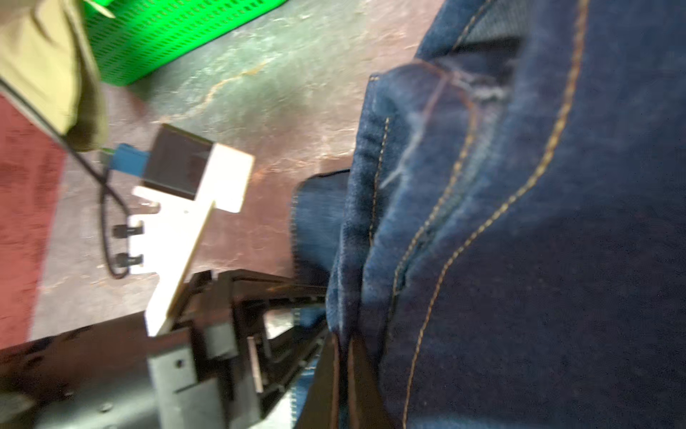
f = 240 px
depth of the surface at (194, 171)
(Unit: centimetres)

It's about 11.6 cm away.

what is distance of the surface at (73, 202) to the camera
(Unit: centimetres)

Somewhere near 36.1 cm.

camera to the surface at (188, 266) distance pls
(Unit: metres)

Estimated at 0.112 m.

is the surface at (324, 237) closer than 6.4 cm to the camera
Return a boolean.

False

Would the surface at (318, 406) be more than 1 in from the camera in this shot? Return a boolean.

True

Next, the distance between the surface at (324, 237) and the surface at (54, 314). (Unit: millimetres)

I get 477 mm.

